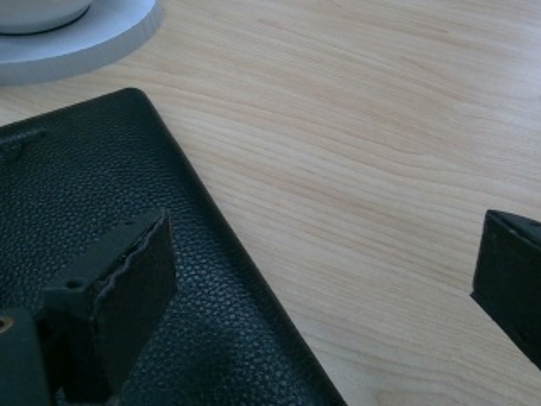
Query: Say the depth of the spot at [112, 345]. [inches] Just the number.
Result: 2.6
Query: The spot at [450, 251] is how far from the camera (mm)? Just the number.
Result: 163
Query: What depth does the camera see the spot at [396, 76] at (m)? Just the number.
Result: 0.246
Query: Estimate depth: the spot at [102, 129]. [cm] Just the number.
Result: 18.4
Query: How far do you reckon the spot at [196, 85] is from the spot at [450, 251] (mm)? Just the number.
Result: 177
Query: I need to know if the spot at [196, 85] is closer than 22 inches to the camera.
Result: Yep.
